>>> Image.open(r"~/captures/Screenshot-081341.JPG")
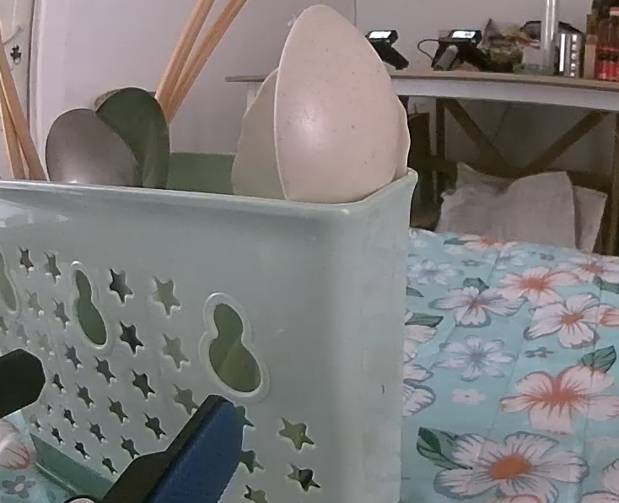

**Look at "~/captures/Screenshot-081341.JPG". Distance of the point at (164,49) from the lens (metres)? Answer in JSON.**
{"value_m": 1.741}

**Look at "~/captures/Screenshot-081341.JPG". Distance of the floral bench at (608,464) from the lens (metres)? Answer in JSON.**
{"value_m": 0.201}

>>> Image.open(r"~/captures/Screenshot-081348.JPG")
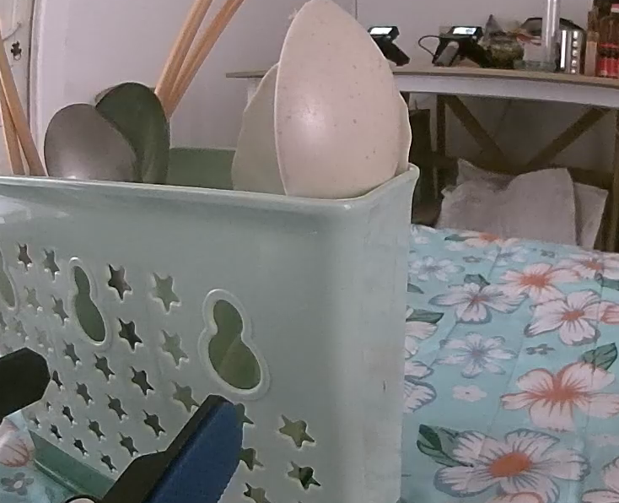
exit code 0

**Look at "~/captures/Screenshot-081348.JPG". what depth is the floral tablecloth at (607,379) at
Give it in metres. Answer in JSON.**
{"value_m": 0.262}

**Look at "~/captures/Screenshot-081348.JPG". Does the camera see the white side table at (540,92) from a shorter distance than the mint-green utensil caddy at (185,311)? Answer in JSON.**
{"value": false}

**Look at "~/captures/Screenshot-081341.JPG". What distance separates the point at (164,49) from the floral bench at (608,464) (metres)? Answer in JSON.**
{"value_m": 1.876}

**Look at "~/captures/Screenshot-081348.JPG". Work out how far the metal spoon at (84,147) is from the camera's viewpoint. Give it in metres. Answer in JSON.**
{"value_m": 0.168}

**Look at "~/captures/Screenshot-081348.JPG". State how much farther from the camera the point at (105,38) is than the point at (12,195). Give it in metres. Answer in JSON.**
{"value_m": 1.379}

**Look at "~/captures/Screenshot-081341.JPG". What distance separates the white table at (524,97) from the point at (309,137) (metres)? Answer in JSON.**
{"value_m": 1.031}

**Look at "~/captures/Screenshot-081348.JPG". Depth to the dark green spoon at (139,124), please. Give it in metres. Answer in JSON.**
{"value_m": 0.175}

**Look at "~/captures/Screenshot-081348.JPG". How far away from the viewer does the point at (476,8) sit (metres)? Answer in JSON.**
{"value_m": 2.091}

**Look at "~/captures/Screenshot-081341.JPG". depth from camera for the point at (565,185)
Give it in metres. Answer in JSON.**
{"value_m": 1.445}

